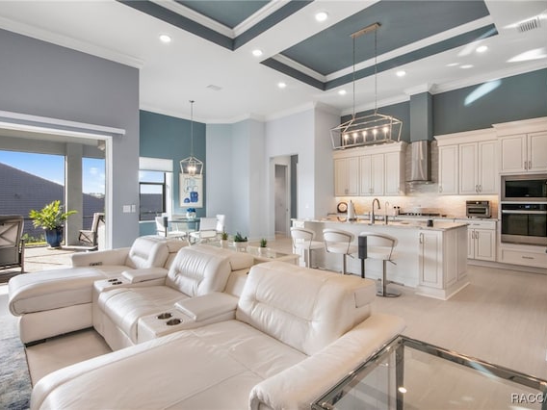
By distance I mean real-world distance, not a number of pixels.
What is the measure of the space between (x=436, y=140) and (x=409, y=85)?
133 centimetres

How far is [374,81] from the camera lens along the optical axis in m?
5.95

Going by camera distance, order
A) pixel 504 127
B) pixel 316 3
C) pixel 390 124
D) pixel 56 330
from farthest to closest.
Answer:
1. pixel 504 127
2. pixel 390 124
3. pixel 316 3
4. pixel 56 330

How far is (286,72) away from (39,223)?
553 centimetres

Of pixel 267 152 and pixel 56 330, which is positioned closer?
pixel 56 330

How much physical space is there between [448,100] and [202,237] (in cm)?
620

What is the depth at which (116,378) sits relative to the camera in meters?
1.35

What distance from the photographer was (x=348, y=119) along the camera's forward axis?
311 inches

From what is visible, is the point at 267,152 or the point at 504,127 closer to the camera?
the point at 504,127

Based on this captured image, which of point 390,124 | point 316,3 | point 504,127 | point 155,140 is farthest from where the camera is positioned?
point 155,140

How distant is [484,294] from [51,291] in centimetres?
519

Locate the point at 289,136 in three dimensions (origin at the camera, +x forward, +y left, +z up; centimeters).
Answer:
(796, -44, 191)

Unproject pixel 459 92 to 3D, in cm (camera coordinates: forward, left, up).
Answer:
(610, -396, 238)

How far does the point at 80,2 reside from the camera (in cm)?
345

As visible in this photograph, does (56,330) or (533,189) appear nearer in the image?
(56,330)

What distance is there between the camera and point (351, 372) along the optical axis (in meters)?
1.24

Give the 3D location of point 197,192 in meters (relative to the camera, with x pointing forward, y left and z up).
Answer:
(8.53, 2.24, 0.36)

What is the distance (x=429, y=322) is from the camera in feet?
10.2

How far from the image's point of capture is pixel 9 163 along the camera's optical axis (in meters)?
4.62

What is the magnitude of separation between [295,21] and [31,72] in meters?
3.64

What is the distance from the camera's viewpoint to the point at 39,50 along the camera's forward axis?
3.98 metres

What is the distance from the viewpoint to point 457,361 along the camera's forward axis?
1418mm

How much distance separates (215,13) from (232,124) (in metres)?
4.76
